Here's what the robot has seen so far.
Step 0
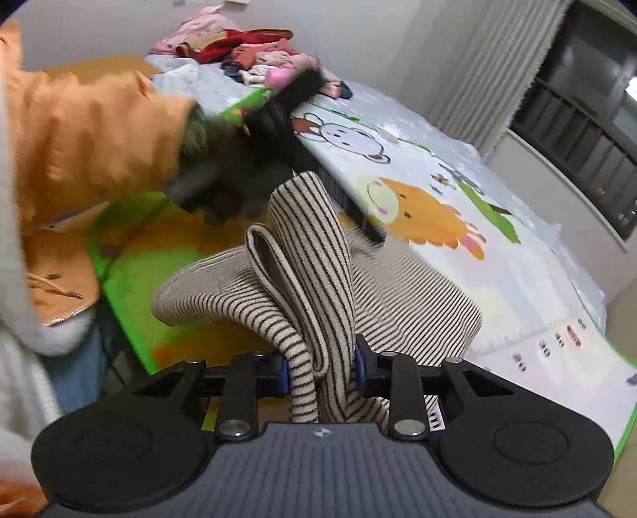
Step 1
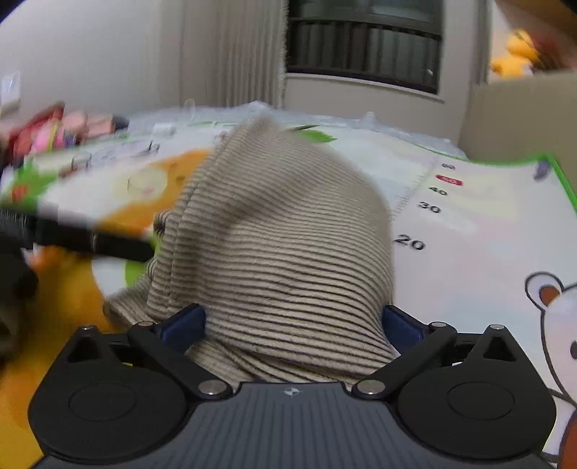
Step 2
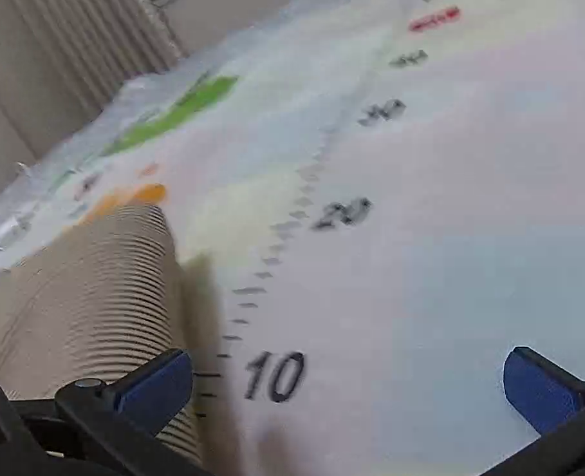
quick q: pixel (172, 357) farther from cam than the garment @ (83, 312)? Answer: No
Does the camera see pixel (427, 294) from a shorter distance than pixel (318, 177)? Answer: Yes
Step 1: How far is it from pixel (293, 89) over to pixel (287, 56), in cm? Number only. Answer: 33.3
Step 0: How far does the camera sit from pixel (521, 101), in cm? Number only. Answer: 155.3
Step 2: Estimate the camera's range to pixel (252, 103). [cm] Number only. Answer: 48.6
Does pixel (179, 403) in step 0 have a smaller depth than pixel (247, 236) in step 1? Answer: Yes
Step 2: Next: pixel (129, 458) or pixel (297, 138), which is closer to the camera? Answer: pixel (129, 458)
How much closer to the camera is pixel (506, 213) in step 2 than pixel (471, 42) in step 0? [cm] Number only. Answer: 142.5
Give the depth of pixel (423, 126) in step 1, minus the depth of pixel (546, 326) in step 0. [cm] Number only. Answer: 123.8
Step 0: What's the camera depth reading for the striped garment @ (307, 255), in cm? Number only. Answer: 10.4
